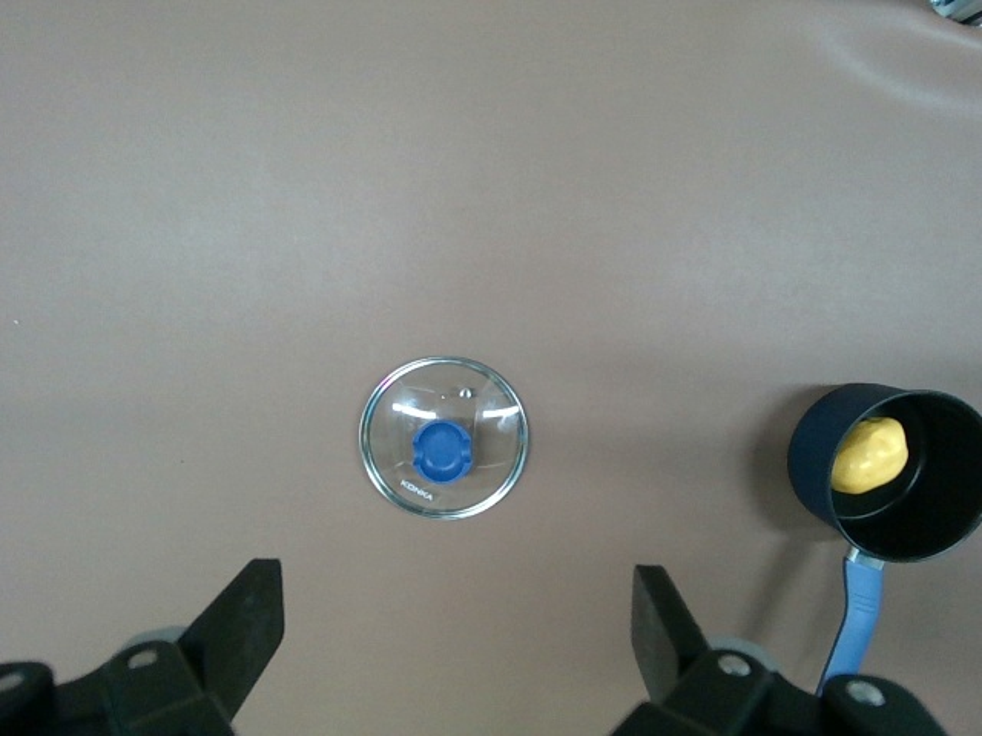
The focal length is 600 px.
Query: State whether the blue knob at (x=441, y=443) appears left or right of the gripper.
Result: Looks like left.
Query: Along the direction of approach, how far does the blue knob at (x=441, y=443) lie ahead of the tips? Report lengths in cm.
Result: Around 38.8 centimetres to go.
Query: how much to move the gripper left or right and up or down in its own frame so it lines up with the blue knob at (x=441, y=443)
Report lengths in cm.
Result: Move the gripper 4.1 centimetres to the left and 3.6 centimetres down.
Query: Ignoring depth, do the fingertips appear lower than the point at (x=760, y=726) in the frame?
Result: No.
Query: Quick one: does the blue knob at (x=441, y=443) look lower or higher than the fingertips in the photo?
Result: In the photo, the blue knob at (x=441, y=443) appears higher than the fingertips.
